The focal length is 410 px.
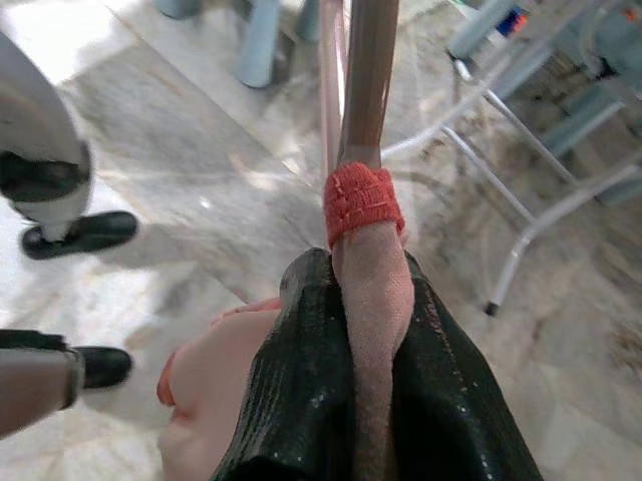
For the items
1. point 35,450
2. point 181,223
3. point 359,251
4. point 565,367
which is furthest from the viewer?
point 565,367

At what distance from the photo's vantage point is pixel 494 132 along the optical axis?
3.925 feet

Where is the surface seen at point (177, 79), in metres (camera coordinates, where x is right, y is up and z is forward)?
(-0.319, 0.355, 0.919)

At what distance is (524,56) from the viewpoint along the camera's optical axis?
33.04 inches

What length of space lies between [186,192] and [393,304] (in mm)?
836

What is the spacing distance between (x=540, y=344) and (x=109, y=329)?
3.120ft

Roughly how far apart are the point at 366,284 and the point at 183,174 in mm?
850

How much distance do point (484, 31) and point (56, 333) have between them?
1.254 m

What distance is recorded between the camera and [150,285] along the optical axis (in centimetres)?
76.5

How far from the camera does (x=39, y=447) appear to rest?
0.635 meters

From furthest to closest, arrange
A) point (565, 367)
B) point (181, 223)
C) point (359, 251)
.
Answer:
point (565, 367)
point (181, 223)
point (359, 251)

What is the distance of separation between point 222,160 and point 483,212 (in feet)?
2.218

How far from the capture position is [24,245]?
69.0cm

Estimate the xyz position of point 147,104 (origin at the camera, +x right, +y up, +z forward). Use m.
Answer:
(-0.368, 0.285, 0.879)

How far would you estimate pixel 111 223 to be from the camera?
0.747 meters

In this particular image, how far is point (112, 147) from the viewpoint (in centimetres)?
82.6

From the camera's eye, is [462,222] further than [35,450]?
Yes

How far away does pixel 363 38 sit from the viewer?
0.081 m

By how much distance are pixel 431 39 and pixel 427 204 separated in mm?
574

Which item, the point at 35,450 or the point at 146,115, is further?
the point at 146,115

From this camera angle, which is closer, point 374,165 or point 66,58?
point 374,165

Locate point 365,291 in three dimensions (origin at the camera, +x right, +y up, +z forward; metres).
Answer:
(0.008, -0.009, 0.065)

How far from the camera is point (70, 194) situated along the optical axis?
1.491 feet
